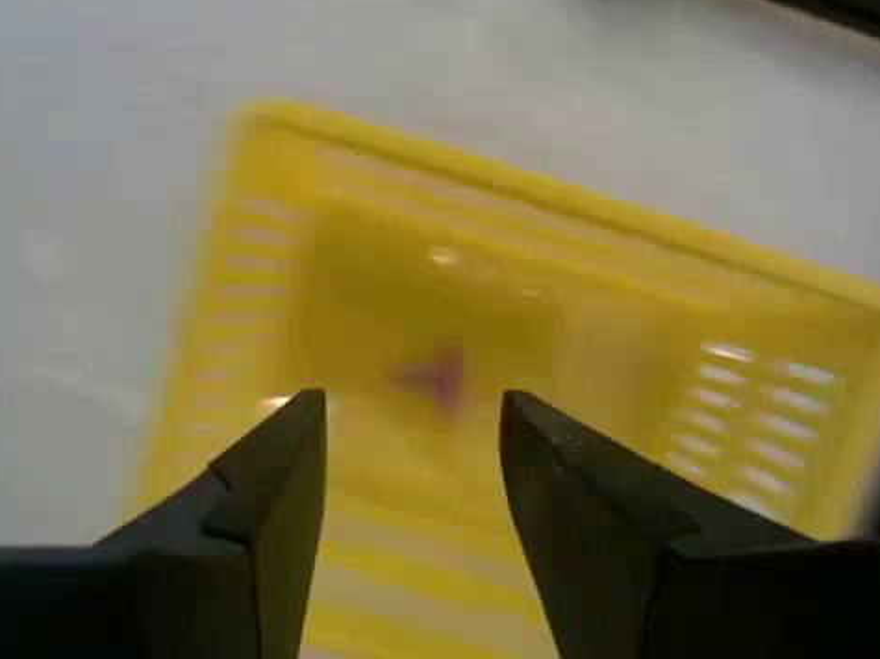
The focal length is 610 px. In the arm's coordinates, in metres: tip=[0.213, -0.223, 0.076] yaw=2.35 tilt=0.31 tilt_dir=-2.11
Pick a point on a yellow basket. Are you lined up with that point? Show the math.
Yellow basket: pixel (425, 278)
Going straight down, the gripper lands at: (426, 370)
Offset right in the image ≈ -0.001 m
Offset up in the image ≈ 0.028 m
Image right, in the arm's axes = (cos(yaw), sin(yaw)) = (cos(2.35), sin(2.35)) = (-0.703, 0.711)
Image up, in the arm's axes = (-sin(yaw), cos(yaw)) = (-0.711, -0.703)
Move = offset right × image right + offset up × image up = -0.001 × (-0.703, 0.711) + 0.028 × (-0.711, -0.703) = (-0.019, -0.020) m
Goal = tip + move = (0.213, -0.223) + (-0.019, -0.020) = (0.194, -0.243) m
Length of the move = √((-0.019)² + (-0.020)²) = 0.028 m
Lined up (within 0.02 m)? 0.028 ≥ 0.02, so no
